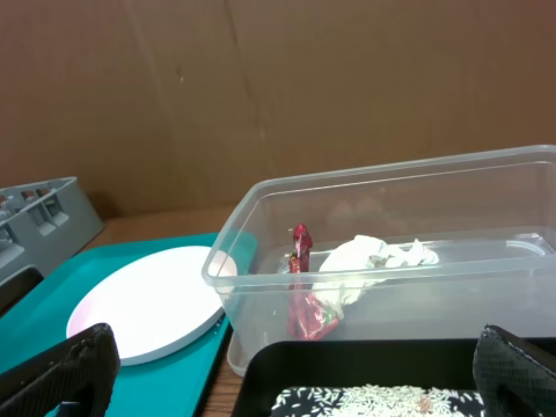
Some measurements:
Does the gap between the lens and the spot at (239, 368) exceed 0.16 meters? yes
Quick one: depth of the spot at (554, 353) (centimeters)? 23.6 centimeters
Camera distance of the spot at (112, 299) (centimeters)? 45.2 centimeters
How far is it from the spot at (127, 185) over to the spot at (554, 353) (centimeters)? 66.4 centimeters
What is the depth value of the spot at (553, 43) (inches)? 18.8 inches
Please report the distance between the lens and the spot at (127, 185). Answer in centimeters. 70.0 centimeters
